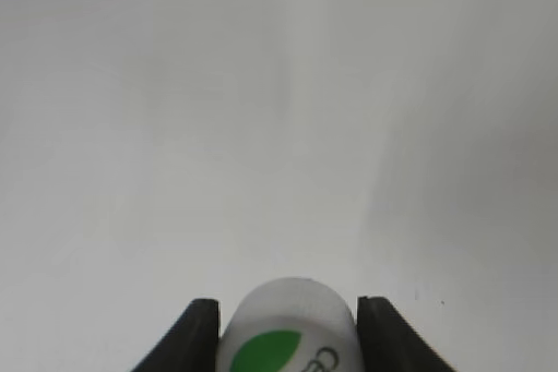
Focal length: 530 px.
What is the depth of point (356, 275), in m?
0.161
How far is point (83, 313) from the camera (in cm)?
17.0
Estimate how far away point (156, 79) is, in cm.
15.3
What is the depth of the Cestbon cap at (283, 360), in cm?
10.6
